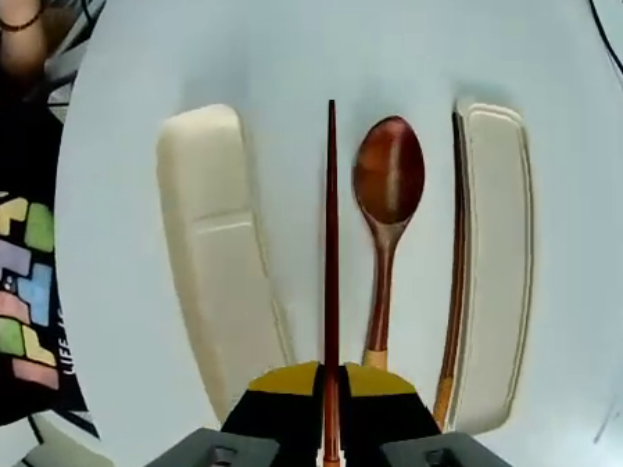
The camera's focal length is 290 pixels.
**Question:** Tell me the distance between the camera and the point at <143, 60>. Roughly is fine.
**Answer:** Depth: 162 mm.

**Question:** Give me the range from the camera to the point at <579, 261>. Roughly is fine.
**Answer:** Around 158 mm.

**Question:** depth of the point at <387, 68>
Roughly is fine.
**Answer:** 160 mm from the camera.

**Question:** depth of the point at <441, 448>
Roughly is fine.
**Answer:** Roughly 49 mm.

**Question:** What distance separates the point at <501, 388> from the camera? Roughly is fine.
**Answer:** Around 159 mm.

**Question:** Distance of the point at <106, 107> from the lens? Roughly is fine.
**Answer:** 162 mm, roughly.

